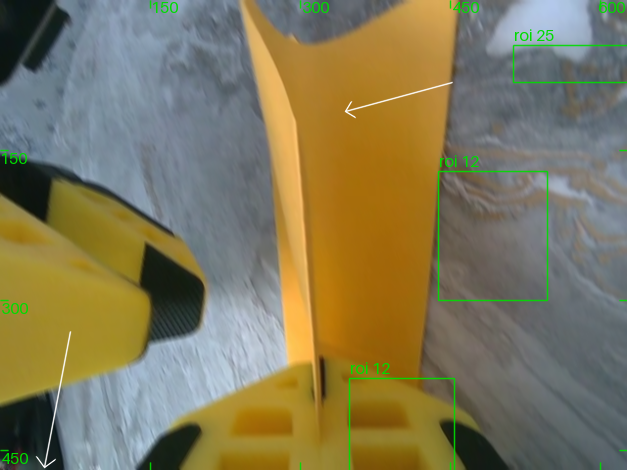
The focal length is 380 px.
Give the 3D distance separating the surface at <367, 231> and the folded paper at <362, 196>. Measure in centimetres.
1.0 centimetres.

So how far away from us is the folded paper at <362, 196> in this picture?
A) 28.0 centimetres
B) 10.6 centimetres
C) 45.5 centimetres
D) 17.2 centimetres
B

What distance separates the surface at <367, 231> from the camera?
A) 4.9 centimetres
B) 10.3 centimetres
B

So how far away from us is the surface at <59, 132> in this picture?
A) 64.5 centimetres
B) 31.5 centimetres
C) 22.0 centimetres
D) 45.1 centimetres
D

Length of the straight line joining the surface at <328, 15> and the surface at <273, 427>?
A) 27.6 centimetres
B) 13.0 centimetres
B

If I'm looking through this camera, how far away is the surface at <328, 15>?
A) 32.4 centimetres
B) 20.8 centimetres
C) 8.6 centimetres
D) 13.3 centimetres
D

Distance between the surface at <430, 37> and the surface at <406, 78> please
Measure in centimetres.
1.2 centimetres.

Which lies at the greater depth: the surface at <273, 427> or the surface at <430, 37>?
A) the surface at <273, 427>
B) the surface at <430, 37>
B

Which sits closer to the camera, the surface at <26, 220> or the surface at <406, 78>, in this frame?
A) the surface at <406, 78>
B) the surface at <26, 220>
B

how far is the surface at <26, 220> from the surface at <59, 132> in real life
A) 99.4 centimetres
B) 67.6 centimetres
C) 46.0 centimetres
C

